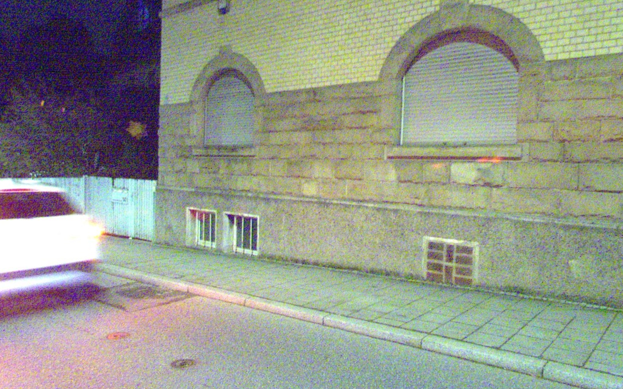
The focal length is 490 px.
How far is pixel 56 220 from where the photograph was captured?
15.4 feet

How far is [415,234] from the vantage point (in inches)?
265

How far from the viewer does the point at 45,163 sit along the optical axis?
15.7 metres

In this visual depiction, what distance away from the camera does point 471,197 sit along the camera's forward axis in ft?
20.6

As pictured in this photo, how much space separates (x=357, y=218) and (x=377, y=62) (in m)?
2.28

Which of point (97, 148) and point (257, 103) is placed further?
point (97, 148)

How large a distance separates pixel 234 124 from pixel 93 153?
34.0 feet

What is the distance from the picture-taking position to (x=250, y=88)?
30.3ft

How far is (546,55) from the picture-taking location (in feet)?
18.6

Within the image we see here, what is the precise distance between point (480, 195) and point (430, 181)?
0.71 metres

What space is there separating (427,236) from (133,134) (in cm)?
1957

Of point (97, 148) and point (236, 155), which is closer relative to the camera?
point (236, 155)

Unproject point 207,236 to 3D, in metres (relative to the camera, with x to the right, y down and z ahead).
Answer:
(-2.21, 0.87, 10.33)

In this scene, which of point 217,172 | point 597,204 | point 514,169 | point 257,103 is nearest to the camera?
point 597,204

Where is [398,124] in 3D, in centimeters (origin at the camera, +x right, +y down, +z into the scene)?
(125, -98, 704)

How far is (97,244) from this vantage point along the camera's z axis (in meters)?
5.00

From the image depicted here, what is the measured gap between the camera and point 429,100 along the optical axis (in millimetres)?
6860

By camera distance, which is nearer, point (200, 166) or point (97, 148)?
point (200, 166)

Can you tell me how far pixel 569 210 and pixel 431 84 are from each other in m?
2.42

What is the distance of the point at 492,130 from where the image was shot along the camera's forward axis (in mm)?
6326

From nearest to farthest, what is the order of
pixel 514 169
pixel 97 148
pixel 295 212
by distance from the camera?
pixel 514 169 < pixel 295 212 < pixel 97 148

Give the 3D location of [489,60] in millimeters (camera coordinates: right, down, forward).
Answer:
(2299, -1682, 6327)

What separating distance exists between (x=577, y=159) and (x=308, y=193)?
3918 millimetres
